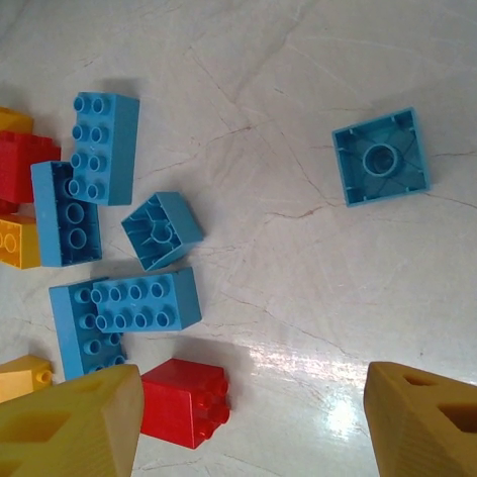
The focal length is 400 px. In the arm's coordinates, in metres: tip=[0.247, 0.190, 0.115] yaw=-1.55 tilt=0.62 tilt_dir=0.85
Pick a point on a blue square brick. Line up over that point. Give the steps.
Blue square brick: pixel (162, 229)
Going straight down, the gripper lands at: (356, 297)
Offset right in the picture ≈ -0.104 m
Offset up in the picture ≈ 0.031 m
Picture right, in the arm's axes = (cos(yaw), sin(yaw)) = (cos(-1.55), sin(-1.55)) = (0.021, -1.000)
Picture up, in the arm's axes = (-sin(yaw), cos(yaw)) = (1.000, 0.021)
Move = offset right × picture right + offset up × picture up = -0.104 × (0.021, -1.000) + 0.031 × (1.000, 0.021) = (0.029, 0.105) m
Goal = tip + move = (0.247, 0.190) + (0.029, 0.105) = (0.276, 0.295) m
Length of the move = √(0.029² + 0.105²) = 0.109 m
Lined up already (within 0.02 m)? 0.109 ≥ 0.02, so no
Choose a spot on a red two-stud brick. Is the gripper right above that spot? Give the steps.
Red two-stud brick: pixel (186, 406)
Going straight down, the gripper lands at: (356, 297)
Offset right in the picture ≈ -0.078 m
Offset up in the picture ≈ -0.057 m
Picture right, in the arm's axes = (cos(yaw), sin(yaw)) = (cos(-1.55), sin(-1.55)) = (0.021, -1.000)
Picture up, in the arm's axes = (-sin(yaw), cos(yaw)) = (1.000, 0.021)
Move = offset right × picture right + offset up × picture up = -0.078 × (0.021, -1.000) + (-0.057) × (1.000, 0.021) = (-0.059, 0.077) m
Goal = tip + move = (0.247, 0.190) + (-0.059, 0.077) = (0.188, 0.267) m
Length of the move = √((-0.059)² + 0.077²) = 0.097 m
Lined up (within 0.02 m)? 0.097 ≥ 0.02, so no
